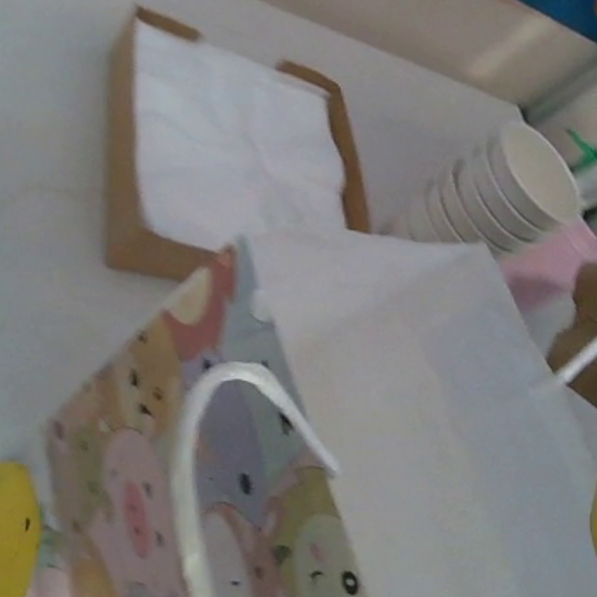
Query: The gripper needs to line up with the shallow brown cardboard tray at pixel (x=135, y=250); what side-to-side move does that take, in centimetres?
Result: 11.6 centimetres left or so.
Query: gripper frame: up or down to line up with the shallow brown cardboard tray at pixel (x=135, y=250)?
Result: Move the gripper down.
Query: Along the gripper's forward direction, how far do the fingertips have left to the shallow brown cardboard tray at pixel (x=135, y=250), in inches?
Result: It's 13.3 inches.
